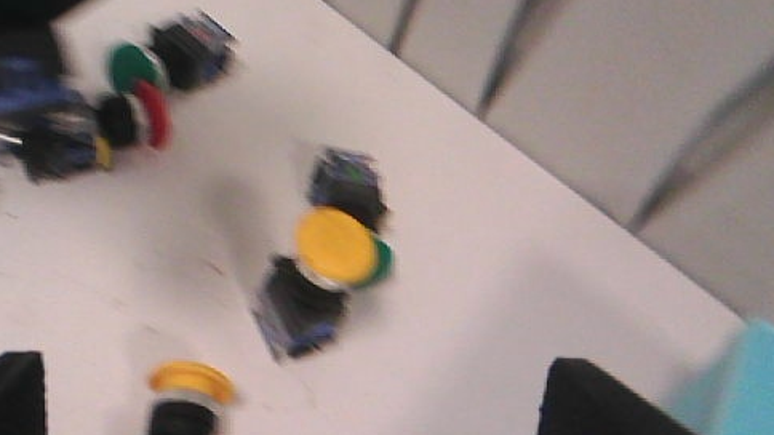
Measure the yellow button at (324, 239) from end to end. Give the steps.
Physical size ≈ 3.9 cm
Opposite edges: (297, 226), (374, 264)
Size in the image = √((374 − 297)² + (264 − 226)²) = 86 px
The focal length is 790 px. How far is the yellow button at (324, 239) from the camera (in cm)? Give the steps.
Distance from the camera = focal length × physical size / size in the image = 790 × 3.9 / 86 = 35.8 cm
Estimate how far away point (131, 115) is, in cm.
42.8
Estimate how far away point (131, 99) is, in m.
0.430
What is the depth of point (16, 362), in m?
0.107
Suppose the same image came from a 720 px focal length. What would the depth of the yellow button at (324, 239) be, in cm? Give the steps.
Distance from the camera = focal length × physical size / size in the image = 720 × 3.9 / 86 = 32.7 cm
